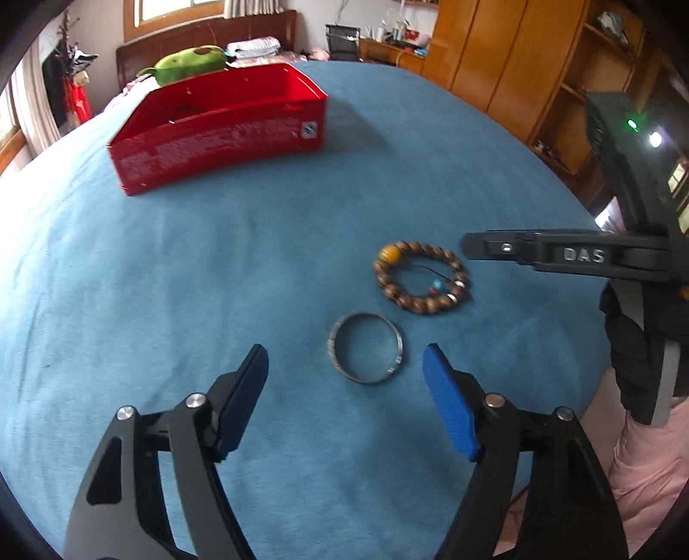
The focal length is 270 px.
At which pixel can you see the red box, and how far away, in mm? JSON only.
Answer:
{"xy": [215, 134], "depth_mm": 207}

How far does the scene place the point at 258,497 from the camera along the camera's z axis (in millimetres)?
107

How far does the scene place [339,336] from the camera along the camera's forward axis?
0.169 m

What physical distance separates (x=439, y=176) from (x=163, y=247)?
30.0 centimetres

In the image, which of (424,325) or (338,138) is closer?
(424,325)

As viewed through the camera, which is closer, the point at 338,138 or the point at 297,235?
the point at 297,235

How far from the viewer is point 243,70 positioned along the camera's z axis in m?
0.307

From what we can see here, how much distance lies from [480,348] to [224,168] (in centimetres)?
29.5

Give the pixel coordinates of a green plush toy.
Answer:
(190, 65)

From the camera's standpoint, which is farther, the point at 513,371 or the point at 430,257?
the point at 430,257

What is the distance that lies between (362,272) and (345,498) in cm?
15.5

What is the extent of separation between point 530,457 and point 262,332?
223 millimetres

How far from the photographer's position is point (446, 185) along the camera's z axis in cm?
28.0

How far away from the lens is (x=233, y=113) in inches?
7.75

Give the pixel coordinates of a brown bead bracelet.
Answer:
[413,304]

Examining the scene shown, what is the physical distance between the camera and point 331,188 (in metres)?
0.242

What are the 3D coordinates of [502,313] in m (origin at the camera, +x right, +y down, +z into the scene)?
(0.135, 0.026, 0.199)

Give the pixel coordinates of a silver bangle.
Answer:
(334, 345)

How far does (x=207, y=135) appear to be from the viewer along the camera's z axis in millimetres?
203

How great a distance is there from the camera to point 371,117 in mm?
355

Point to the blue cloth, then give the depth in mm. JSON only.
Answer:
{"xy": [172, 280], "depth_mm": 168}

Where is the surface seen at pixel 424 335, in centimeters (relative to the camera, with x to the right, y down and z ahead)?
(5.6, 3.7, 17.8)
